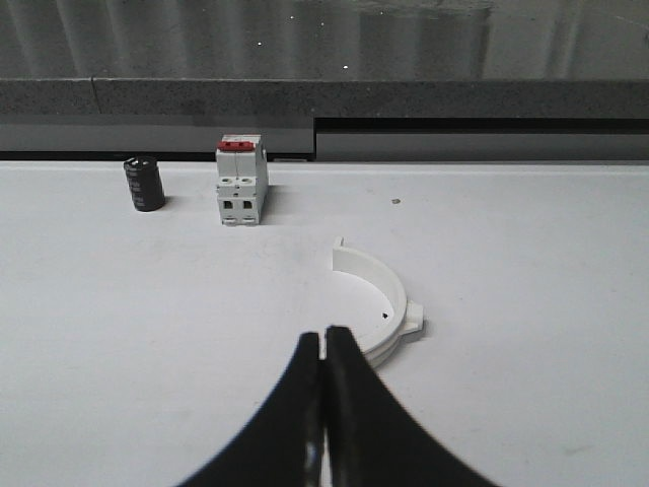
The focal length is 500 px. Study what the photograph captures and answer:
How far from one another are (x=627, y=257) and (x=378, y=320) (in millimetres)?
223

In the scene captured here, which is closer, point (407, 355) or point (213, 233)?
point (407, 355)

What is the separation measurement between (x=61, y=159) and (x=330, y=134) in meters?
0.326

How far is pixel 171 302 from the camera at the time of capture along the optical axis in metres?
0.373

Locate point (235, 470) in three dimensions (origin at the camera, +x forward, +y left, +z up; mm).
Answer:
(64, 11, -30)

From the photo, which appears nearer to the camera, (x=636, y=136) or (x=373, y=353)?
(x=373, y=353)

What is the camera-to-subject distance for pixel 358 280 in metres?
0.391

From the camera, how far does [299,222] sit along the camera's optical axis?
46.3cm

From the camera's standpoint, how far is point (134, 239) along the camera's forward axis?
0.443 metres

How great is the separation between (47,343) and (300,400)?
0.319 metres

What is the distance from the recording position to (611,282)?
387 mm

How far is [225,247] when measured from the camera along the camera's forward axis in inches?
17.00

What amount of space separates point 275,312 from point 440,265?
0.467ft

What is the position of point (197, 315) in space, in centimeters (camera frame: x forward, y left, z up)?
(36.2, 9.0, -6.0)

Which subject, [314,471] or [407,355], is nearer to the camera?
[314,471]

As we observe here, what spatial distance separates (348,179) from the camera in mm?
536

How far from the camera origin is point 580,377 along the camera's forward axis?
310 mm

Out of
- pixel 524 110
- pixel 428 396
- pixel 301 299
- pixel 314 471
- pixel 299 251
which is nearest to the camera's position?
pixel 314 471

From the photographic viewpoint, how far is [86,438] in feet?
0.916

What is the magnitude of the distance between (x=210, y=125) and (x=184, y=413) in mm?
350

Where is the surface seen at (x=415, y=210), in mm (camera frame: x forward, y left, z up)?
(480, -90, 20)

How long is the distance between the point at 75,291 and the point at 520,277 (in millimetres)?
344

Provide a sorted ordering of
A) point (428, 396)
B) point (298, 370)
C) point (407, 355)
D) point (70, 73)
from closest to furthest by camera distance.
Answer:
point (298, 370) → point (428, 396) → point (407, 355) → point (70, 73)
